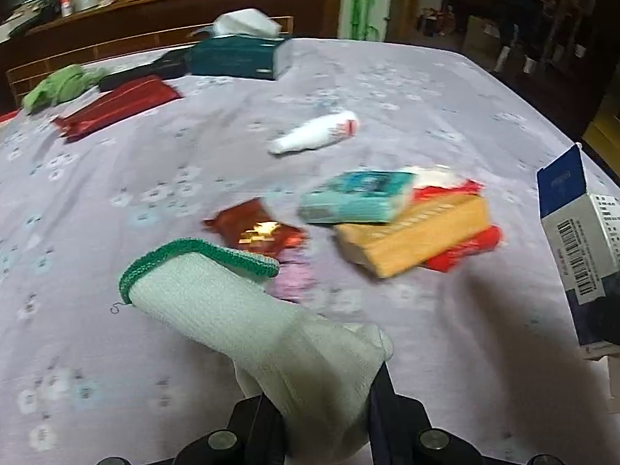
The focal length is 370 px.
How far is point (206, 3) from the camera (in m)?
0.808
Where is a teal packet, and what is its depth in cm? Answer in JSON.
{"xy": [362, 196], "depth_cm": 25.7}
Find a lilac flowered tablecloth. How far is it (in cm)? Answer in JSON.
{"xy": [453, 111], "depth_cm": 47.1}
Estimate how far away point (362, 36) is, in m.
1.149
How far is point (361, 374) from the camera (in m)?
0.104
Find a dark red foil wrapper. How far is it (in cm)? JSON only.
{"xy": [256, 233], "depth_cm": 24.2}
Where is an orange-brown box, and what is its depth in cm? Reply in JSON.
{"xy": [416, 239], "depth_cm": 24.3}
